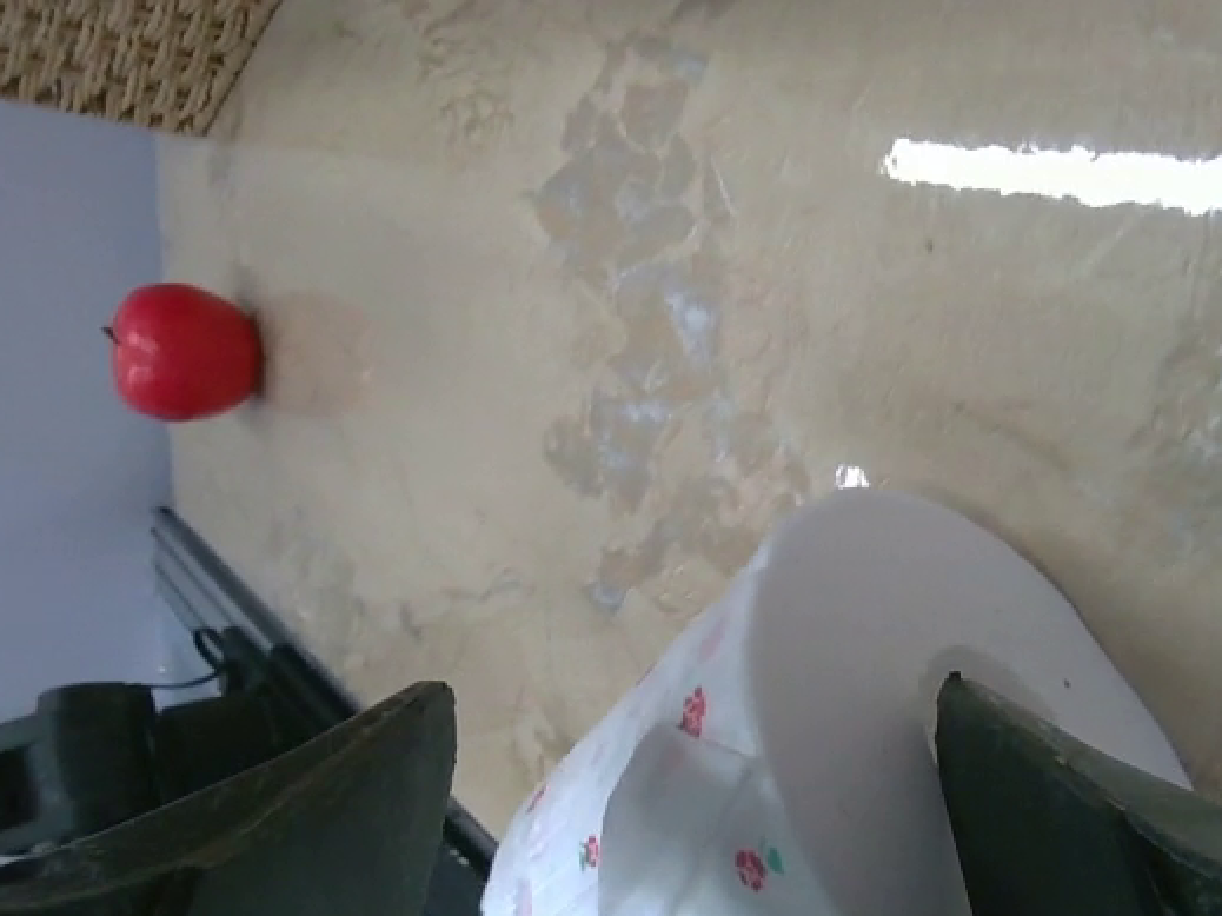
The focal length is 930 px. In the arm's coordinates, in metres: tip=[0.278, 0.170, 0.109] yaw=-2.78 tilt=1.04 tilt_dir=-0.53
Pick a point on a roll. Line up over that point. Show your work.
Roll: at (872, 709)
Spot straight below the gripper: (695, 690)
Error right in the picture ≈ 0.020 m
Error up in the picture ≈ -0.003 m
Picture right, in the arm's axes = (cos(yaw), sin(yaw)) = (cos(-2.78), sin(-2.78)) = (-0.935, -0.354)
Picture up, in the arm's axes = (-sin(yaw), cos(yaw)) = (0.354, -0.935)
Move = error right × picture right + error up × picture up = 0.020 × (-0.935, -0.354) + (-0.003) × (0.354, -0.935) = (-0.020, -0.004) m
Goal = tip + move = (0.278, 0.170) + (-0.020, -0.004) = (0.258, 0.166) m
Length of the move = √((-0.020)² + (-0.004)²) = 0.02040 m
Lined up before moving (within 0.02 m)? 0.02040 ≥ 0.02, so no
